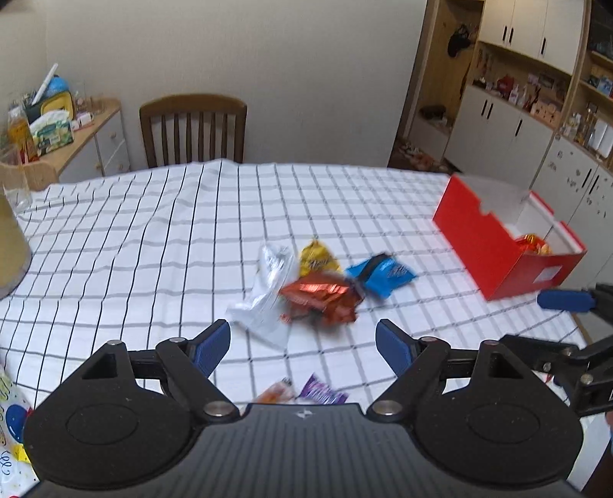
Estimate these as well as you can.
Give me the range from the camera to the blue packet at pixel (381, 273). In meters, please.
0.341 m
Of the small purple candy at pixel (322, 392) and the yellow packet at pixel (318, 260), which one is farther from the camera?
the yellow packet
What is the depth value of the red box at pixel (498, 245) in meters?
0.348 m
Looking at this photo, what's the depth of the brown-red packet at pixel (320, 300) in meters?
0.276 m
